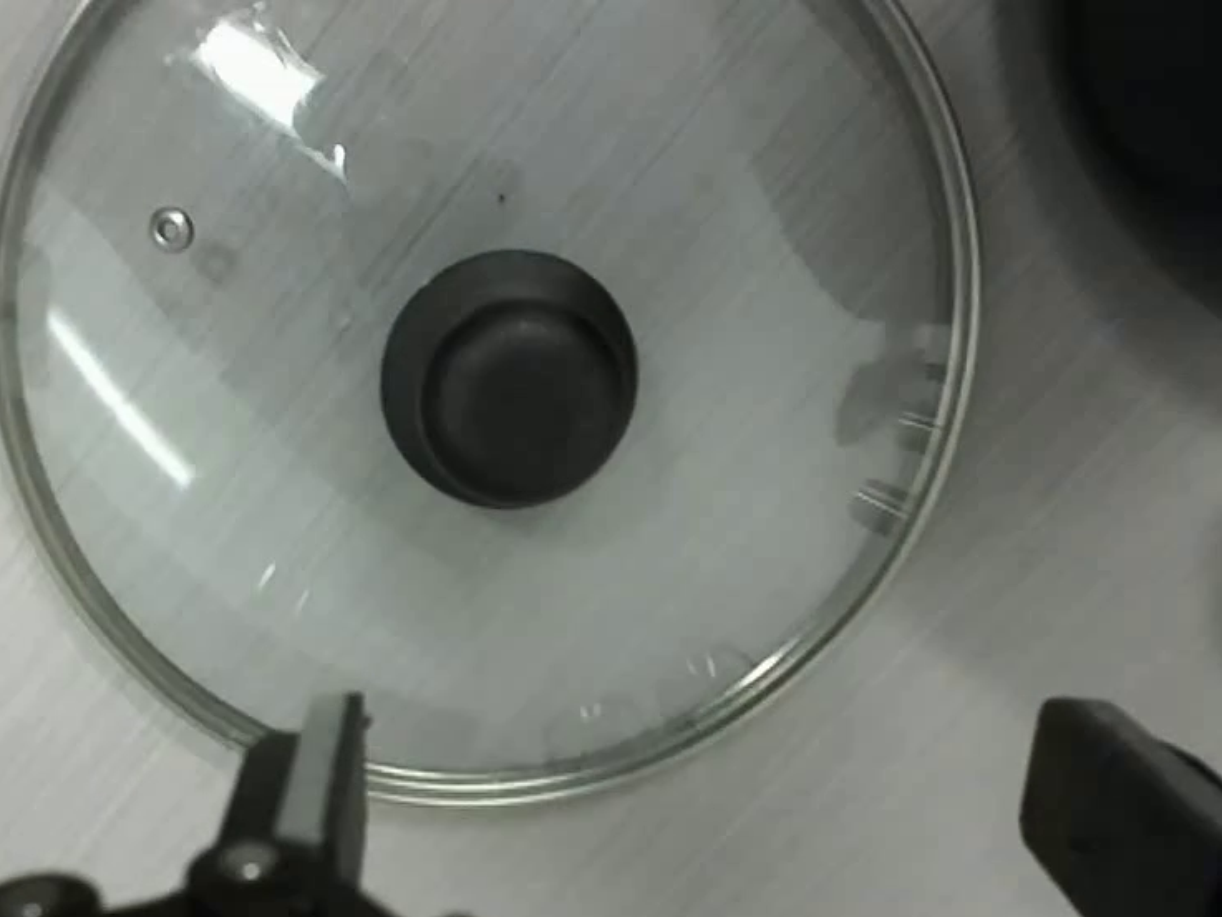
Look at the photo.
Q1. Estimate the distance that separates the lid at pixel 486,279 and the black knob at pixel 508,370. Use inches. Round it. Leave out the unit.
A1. 1

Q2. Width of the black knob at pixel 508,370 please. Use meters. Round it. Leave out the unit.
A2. 0.06

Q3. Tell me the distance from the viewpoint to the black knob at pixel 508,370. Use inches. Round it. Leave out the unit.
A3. 10

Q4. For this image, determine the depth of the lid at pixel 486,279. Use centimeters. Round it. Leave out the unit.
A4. 26

